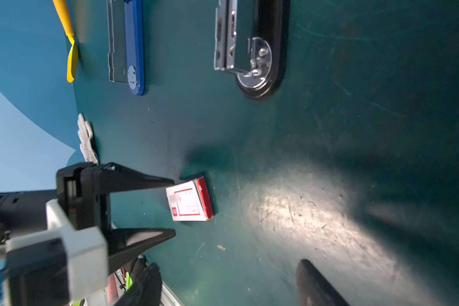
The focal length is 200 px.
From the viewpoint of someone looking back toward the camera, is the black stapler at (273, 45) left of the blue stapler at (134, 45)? yes
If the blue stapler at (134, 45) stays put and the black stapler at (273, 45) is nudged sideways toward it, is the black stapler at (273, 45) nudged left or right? left
